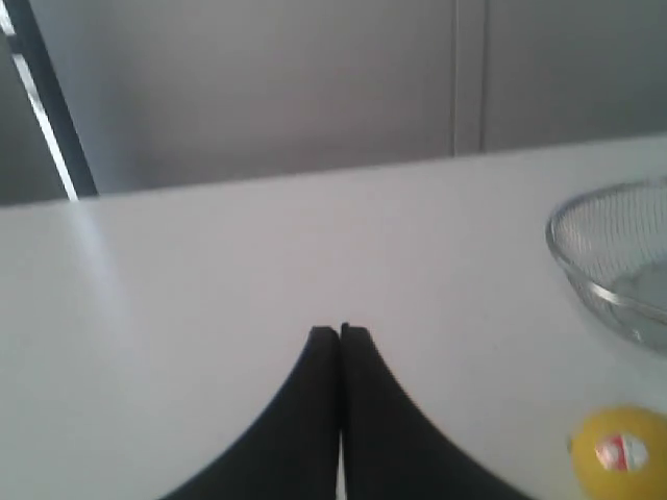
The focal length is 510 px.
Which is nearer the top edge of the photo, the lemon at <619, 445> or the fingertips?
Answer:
The fingertips are closer to the top edge than the lemon at <619, 445>.
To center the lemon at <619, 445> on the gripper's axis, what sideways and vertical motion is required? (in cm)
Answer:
You'd move 14 cm right and 12 cm down.
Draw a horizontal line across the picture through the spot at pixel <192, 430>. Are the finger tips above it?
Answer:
Yes.
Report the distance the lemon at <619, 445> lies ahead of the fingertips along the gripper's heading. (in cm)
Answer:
Roughly 10 cm.
